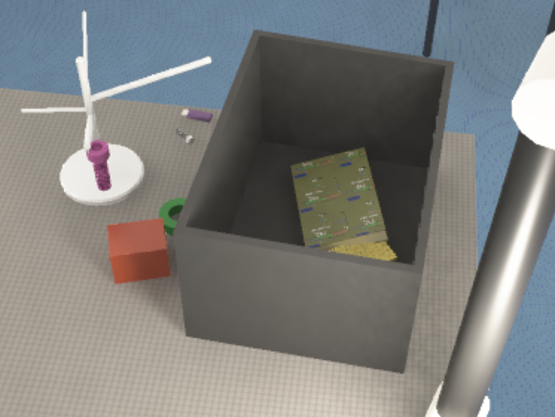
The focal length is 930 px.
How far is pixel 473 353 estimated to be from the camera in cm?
91.0

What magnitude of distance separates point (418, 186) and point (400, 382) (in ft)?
1.174

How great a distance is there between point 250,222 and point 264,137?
0.577 feet

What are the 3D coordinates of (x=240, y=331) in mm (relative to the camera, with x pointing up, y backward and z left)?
(-163, -1254, 48)

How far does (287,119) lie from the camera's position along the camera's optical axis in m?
1.488

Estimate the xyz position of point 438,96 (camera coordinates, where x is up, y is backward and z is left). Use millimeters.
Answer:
(169, -1380, -241)

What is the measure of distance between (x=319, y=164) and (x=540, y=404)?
1.075 m

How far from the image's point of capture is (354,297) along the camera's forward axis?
1143mm

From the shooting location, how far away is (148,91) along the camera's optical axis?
9.550 feet

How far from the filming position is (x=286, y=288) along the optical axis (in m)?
1.160

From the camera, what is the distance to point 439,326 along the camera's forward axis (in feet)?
4.255

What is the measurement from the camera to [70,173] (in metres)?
1.473

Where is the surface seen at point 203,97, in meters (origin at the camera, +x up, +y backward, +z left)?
(0.340, -2.895, 0.225)

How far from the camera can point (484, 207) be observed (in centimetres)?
259.6

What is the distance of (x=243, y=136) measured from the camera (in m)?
1.381
